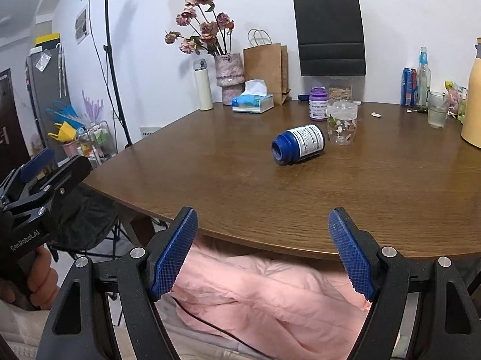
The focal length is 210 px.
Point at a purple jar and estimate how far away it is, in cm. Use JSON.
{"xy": [318, 103], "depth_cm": 62.0}
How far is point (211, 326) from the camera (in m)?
0.237
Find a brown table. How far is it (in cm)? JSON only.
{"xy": [370, 187], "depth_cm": 32.1}
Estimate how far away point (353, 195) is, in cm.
31.0
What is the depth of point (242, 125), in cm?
67.3
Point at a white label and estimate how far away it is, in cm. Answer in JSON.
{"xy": [302, 143], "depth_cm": 39.5}
